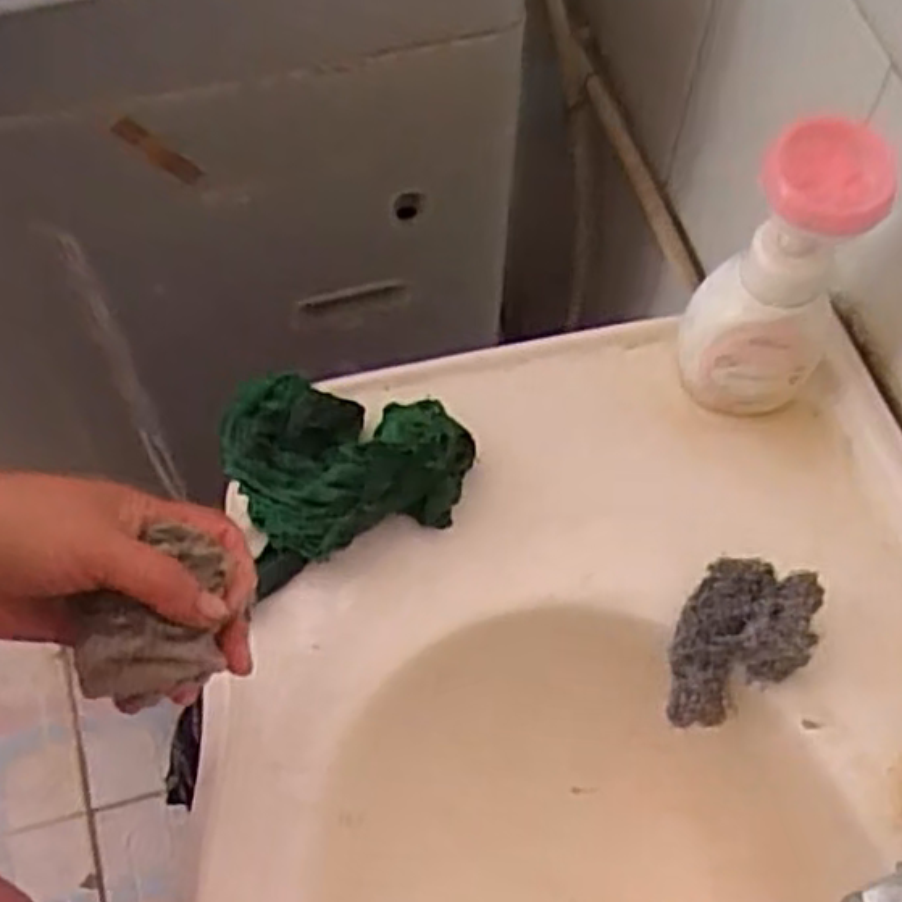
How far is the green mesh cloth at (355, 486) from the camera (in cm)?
61.8
